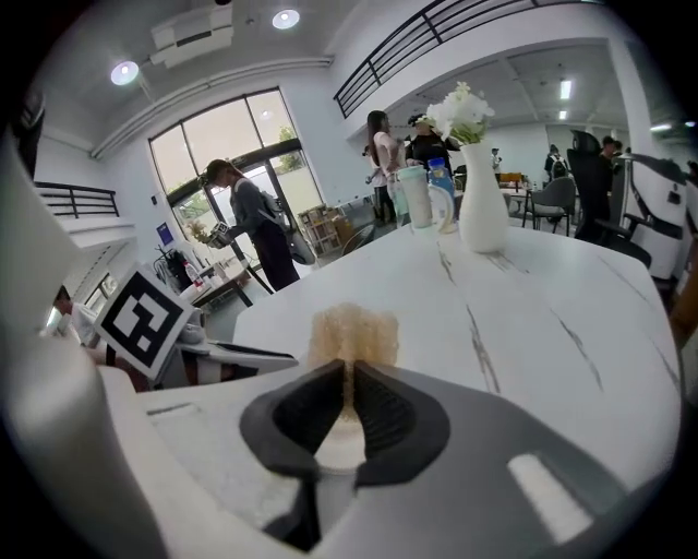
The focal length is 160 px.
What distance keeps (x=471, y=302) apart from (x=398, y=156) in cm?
154.5

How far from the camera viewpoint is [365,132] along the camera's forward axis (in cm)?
354.8

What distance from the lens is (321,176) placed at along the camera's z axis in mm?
3623

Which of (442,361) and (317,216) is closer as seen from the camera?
(442,361)

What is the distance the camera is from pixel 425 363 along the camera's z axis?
15.4cm

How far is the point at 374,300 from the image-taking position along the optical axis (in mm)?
274

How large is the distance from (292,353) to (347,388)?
156 millimetres

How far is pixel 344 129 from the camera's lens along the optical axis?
3.427 meters

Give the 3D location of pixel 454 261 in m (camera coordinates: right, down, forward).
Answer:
(0.206, -0.032, 0.290)

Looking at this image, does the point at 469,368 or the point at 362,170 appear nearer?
the point at 469,368

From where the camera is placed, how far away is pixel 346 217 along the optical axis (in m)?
3.689

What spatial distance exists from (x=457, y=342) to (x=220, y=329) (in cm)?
305.7

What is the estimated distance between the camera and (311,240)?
305.6 centimetres

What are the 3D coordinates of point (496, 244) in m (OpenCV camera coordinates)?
(0.279, -0.064, 0.247)

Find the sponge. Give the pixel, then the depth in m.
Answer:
(353, 334), 0.117 m

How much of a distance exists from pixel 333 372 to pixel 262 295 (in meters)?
2.841

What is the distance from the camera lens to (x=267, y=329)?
0.300 metres
